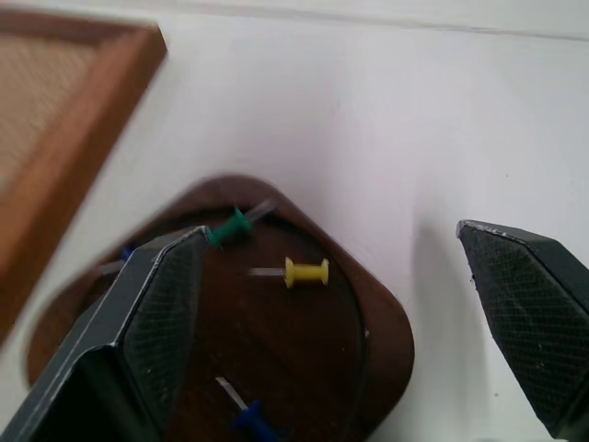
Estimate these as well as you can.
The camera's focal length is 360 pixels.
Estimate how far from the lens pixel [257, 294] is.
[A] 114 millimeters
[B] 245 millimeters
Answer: A
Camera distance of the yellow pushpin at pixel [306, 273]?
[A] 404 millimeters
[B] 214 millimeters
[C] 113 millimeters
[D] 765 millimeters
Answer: C
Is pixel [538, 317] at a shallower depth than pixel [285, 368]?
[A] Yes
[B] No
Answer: A
